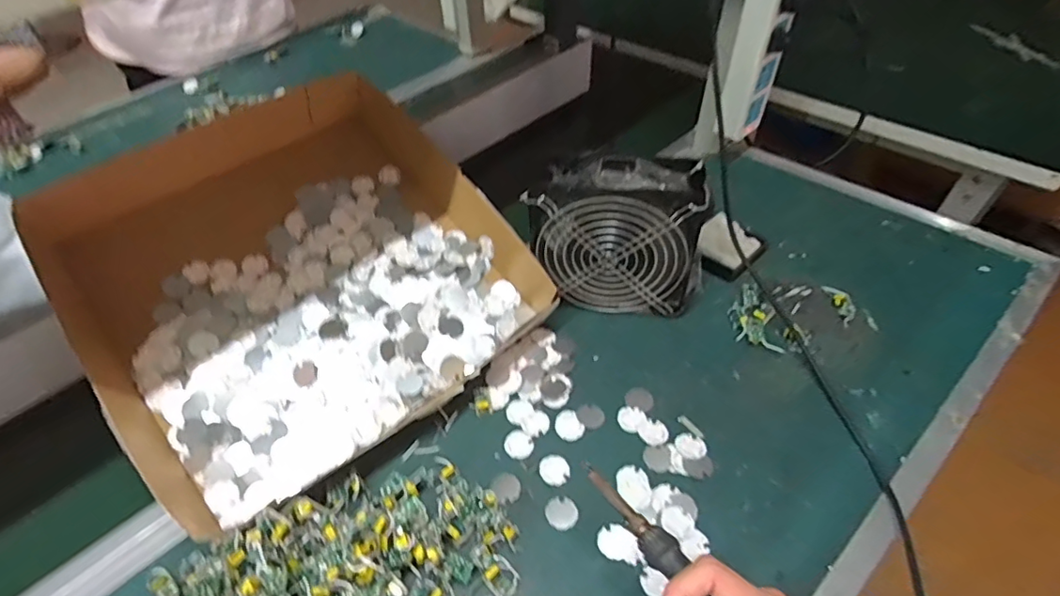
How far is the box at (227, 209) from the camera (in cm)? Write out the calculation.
Edge pixels: (102, 416), (467, 176)
Physical size ≈ 42.7 cm
Apparent size = √((467 − 102)² + (416 − 176)²) = 437 px
Focal length ≈ 540 px
Distance from the camera = focal length × physical size / apparent size = 540 × 42.7 / 437 = 52.8 cm
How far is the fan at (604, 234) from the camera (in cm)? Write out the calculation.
Edge pixels: (520, 200), (711, 200)
Physical size ≈ 18.3 cm
Apparent size = 711 − 520 = 191 px
Distance from the camera = focal length × physical size / apparent size = 540 × 18.3 / 191 = 51.7 cm
